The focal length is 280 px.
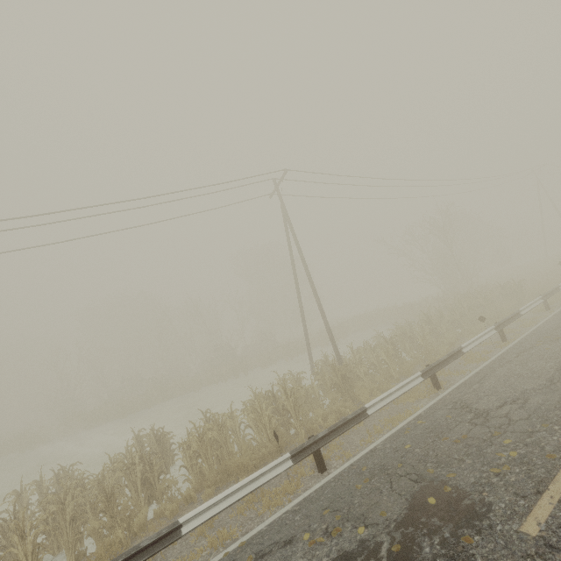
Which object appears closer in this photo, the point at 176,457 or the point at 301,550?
the point at 301,550

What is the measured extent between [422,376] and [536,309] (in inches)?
433

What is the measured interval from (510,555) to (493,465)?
179 centimetres

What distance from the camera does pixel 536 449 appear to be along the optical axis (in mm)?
4977

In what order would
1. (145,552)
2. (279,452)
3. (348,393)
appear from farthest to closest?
1. (348,393)
2. (279,452)
3. (145,552)

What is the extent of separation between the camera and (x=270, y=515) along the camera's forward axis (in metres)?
5.93

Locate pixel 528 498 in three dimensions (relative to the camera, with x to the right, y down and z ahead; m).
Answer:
(3.61, 3.18, 4.09)

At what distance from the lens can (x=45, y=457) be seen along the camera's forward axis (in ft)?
72.9

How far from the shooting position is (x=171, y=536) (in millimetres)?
5207

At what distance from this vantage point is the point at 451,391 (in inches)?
339

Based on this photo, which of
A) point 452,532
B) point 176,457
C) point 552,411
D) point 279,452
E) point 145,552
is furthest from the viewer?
point 176,457

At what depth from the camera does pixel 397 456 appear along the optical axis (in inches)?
245

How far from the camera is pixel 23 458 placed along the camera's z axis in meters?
25.0

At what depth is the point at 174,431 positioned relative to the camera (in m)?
17.3

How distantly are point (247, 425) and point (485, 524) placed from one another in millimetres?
7600

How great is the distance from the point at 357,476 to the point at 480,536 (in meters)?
2.61

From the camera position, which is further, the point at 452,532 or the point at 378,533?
the point at 378,533

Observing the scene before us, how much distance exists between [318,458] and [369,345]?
7.90 metres

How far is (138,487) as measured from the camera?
28.2 ft

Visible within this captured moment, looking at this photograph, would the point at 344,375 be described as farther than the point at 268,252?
No

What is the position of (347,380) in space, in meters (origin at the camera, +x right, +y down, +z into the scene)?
(2.79, 4.18, 11.68)
